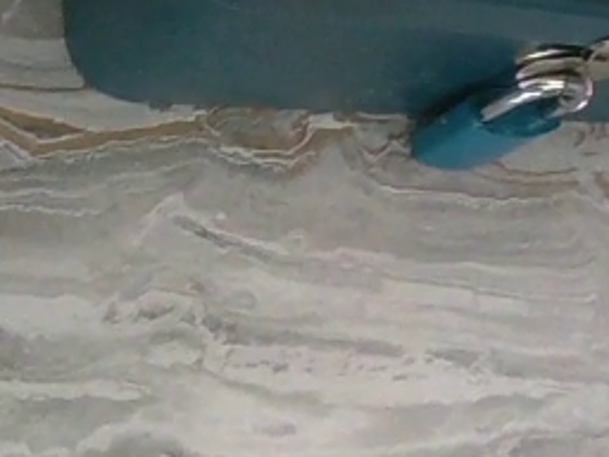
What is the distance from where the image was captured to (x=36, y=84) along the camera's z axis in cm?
18.2

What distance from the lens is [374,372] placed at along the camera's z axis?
0.201 meters

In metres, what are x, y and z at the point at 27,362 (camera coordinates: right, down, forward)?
(-0.047, 0.023, 0.173)

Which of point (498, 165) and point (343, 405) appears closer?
point (343, 405)

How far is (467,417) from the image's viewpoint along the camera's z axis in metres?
0.208

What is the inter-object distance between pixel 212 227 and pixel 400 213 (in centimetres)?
4.3

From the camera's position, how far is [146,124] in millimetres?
189

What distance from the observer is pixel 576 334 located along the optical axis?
8.86 inches

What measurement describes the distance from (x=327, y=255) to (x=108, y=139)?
4.9cm

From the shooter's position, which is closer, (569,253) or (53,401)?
(53,401)

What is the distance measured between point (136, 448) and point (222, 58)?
0.239 feet

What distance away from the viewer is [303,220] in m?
0.199

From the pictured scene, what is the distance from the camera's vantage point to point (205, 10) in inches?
5.45

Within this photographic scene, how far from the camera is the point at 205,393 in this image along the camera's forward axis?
0.185 metres

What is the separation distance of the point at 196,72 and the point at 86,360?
5.5cm

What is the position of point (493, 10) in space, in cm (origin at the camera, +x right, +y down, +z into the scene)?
(2.9, -3.3, 13.9)

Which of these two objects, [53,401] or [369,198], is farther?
[369,198]

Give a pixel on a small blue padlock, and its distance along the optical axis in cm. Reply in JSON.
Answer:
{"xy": [507, 110], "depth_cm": 18.7}
